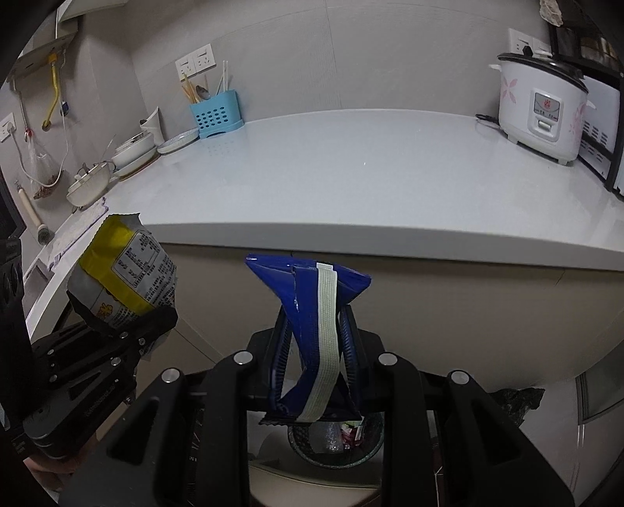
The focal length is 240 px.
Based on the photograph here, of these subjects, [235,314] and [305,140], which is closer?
[305,140]

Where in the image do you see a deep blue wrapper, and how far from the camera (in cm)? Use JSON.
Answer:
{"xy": [312, 308], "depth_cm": 9.2}

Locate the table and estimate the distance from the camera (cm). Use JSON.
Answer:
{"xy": [351, 172], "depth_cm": 29.7}

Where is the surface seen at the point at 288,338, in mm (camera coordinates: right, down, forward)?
(-12, 34, 91)

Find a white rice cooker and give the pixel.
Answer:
(542, 105)

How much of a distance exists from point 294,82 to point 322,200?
0.55 metres

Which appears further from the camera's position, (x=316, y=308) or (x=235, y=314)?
(x=235, y=314)

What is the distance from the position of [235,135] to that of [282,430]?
1033 millimetres

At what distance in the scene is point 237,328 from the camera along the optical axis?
20.89 inches

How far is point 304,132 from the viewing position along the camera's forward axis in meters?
0.47

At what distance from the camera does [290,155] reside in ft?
1.23

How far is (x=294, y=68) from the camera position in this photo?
539mm

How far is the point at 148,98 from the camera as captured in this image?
25.21 inches

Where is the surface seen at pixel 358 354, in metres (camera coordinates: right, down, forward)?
(0.014, 0.034, 0.076)

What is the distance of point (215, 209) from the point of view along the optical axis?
284mm

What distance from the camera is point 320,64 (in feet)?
1.70

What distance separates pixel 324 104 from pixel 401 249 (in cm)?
58.2

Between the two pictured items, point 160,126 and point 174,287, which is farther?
point 160,126

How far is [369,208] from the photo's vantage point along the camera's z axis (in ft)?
0.77

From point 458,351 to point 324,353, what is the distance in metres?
0.43
